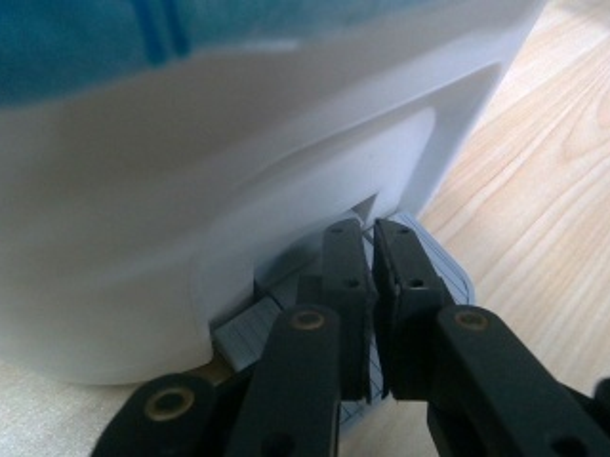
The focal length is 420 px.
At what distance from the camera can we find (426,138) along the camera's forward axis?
0.106m

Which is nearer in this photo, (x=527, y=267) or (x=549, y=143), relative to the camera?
(x=527, y=267)

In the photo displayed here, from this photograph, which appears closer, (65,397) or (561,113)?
(65,397)

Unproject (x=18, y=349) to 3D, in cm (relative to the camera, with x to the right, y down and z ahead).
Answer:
(-6.0, 2.5, 8.9)

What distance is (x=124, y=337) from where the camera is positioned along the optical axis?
0.090 meters

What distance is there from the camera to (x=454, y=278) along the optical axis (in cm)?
10.7

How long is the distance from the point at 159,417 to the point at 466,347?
0.044 meters

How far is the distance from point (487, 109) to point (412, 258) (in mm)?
146

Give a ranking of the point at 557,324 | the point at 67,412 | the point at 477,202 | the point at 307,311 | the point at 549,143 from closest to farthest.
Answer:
the point at 307,311 → the point at 67,412 → the point at 557,324 → the point at 477,202 → the point at 549,143

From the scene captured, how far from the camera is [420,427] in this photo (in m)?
0.110

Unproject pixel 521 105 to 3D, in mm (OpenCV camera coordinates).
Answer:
(110, -62, 204)

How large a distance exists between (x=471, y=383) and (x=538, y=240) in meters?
0.118

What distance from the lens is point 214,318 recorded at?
91 millimetres

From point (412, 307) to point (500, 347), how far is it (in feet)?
0.059

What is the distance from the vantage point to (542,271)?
0.472ft

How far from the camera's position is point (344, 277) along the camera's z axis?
81mm

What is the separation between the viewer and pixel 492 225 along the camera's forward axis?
0.507 feet
